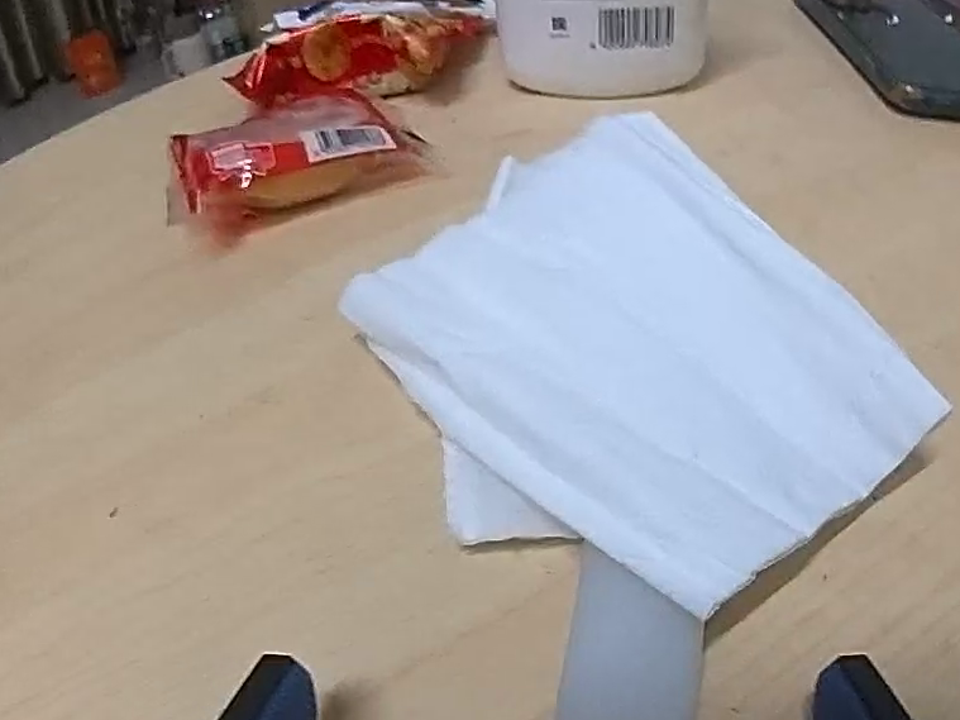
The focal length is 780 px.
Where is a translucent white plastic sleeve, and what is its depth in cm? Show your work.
Pixel: (624, 715)
Edge pixels: (560, 684), (698, 707)
Apparent size = √((698 − 560)² + (707 − 684)²) = 140 px
Physical size ≈ 2.2 cm
Distance = focal length × physical size ÷ apparent size = 780 × 2.2 ÷ 140 = 12.3 cm
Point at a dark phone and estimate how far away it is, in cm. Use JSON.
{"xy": [918, 66], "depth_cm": 27.3}
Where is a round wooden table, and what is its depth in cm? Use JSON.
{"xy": [52, 487], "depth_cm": 16.1}
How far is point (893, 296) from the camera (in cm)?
19.3
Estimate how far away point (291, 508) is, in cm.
15.5
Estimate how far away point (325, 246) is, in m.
0.216
